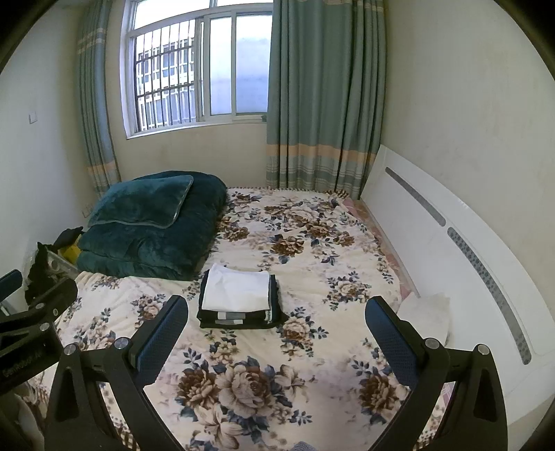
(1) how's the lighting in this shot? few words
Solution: Bright, with daylight from the window
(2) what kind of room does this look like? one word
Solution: Bedroom
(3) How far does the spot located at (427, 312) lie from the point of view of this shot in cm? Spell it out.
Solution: Sixty-five centimetres.
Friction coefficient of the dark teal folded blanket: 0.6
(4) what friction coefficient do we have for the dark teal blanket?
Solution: The dark teal blanket's friction coefficient is 0.6.
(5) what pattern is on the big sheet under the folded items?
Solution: It has a brown and beige floral pattern on a pale background.
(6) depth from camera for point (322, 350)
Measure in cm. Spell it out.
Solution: Sixty-three centimetres.
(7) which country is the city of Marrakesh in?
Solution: Marrakesh is in Morocco.
